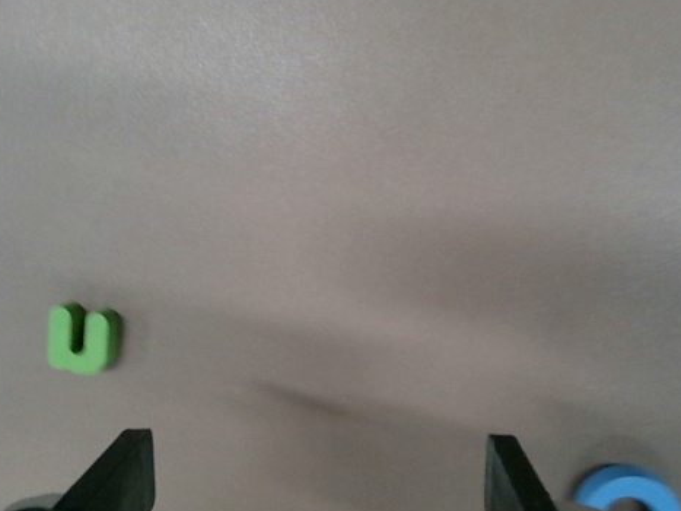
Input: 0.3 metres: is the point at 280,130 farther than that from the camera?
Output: no
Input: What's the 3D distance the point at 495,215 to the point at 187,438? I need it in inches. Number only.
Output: 5.5
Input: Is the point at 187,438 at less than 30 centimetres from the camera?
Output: yes
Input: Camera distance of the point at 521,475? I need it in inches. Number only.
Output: 5.0
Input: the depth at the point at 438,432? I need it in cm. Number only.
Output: 20.2
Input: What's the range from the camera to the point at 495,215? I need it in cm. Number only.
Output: 18.8
